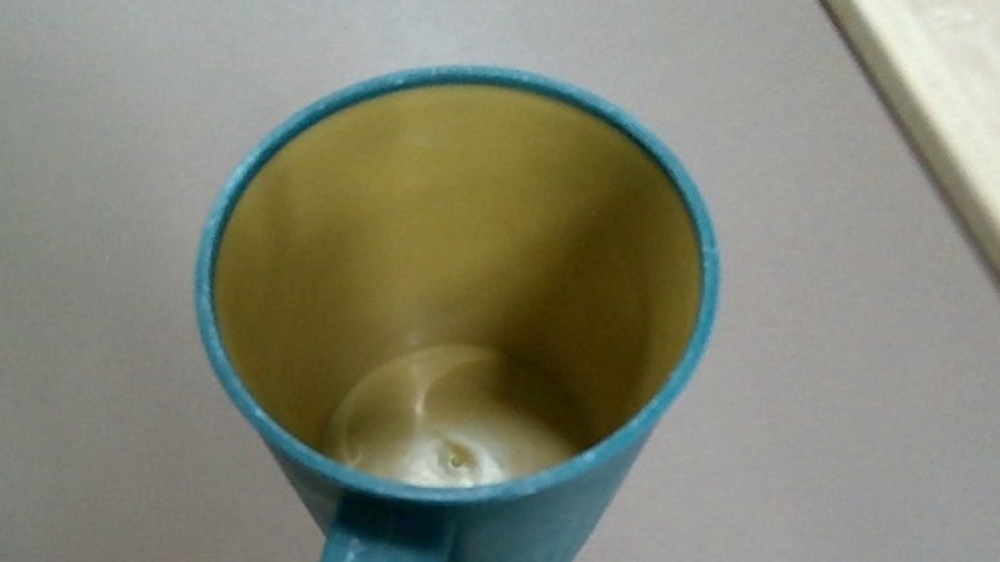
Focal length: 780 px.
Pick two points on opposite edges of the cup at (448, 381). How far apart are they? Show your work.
Real size ≈ 7.2 cm
Edge pixels: (260, 433), (713, 309)
Apparent size = sqrt((713 - 260)^2 + (433 - 309)^2) = 470 px
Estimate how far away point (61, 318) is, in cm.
34.7
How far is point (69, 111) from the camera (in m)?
0.378
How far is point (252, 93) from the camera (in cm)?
37.1
